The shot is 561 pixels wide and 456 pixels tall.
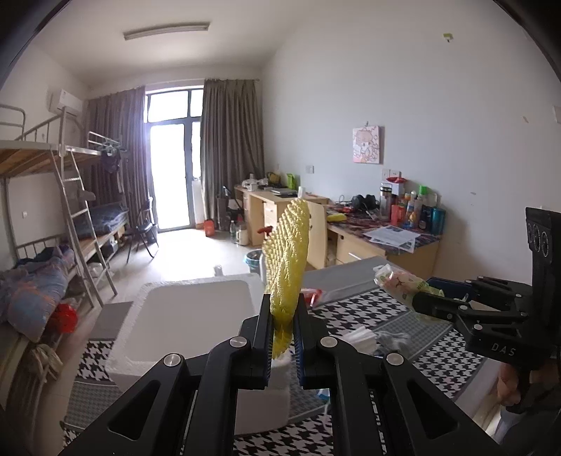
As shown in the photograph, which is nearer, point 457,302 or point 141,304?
point 457,302

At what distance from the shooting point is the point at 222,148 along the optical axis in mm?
3379

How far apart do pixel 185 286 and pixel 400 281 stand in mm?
262

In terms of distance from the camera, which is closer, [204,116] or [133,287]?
[133,287]

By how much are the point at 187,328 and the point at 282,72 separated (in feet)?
11.235

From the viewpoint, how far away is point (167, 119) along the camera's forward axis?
2.967 metres

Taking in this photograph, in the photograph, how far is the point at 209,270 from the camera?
2.260m

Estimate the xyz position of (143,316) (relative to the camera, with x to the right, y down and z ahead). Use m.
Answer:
(-0.170, 0.089, 0.215)

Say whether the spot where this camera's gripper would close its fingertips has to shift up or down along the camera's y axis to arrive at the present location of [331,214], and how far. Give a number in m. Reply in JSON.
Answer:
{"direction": "up", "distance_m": 0.215}

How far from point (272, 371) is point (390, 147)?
1579 mm

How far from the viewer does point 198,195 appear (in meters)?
3.610

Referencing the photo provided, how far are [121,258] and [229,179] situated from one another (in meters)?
2.218

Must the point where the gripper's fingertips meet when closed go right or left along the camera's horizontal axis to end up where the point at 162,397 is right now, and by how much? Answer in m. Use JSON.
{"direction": "left", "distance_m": 0.038}

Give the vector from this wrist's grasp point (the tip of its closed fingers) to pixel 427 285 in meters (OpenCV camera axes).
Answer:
(0.125, 0.000, 0.023)

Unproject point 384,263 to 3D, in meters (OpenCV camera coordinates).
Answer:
(0.356, 0.067, 0.696)

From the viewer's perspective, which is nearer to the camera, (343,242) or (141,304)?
(141,304)

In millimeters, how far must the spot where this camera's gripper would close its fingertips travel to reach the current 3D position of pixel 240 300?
183

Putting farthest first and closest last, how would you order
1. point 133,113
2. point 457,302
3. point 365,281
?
1. point 133,113
2. point 365,281
3. point 457,302

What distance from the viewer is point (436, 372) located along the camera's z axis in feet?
0.867

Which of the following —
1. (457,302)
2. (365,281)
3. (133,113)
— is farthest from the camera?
(133,113)

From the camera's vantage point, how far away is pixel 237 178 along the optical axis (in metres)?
3.656

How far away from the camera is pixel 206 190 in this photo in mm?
3468

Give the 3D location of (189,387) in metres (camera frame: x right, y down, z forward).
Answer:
(-0.035, 0.054, 0.062)

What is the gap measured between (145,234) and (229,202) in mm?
1417

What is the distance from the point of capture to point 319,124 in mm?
1986

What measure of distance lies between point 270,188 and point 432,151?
213.4 cm

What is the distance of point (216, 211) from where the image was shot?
3.516 m
